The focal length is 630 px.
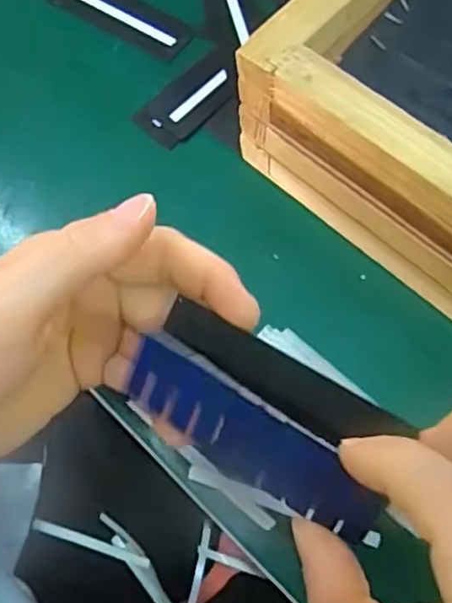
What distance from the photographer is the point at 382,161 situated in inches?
8.97

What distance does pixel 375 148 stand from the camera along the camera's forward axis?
223 mm

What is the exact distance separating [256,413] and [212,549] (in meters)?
0.315

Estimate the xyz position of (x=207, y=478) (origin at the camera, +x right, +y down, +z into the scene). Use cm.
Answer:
(-0.7, 7.1, 26.6)

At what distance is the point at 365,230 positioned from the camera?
0.284 m

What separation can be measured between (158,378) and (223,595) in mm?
313

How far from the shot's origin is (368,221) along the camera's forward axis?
275 mm

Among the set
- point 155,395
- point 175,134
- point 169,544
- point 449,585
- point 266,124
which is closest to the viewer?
point 449,585

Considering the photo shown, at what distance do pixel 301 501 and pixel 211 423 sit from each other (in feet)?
0.114

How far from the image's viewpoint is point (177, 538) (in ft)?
1.546

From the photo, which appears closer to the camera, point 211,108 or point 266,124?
point 266,124

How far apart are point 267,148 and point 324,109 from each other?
0.066 m

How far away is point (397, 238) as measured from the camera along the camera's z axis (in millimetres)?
268

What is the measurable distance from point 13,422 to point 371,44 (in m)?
0.205

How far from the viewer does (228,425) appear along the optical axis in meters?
0.193

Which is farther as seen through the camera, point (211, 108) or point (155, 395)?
point (211, 108)

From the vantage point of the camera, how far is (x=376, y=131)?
0.222 metres

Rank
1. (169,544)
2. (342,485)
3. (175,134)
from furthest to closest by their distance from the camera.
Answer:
(169,544) → (175,134) → (342,485)

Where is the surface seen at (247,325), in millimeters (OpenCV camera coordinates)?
(7, 7, 206)

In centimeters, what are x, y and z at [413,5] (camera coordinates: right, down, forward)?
(8.4, -13.2, 26.1)

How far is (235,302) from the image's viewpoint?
0.669 feet

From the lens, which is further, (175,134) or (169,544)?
(169,544)

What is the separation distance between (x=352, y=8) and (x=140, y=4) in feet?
0.534
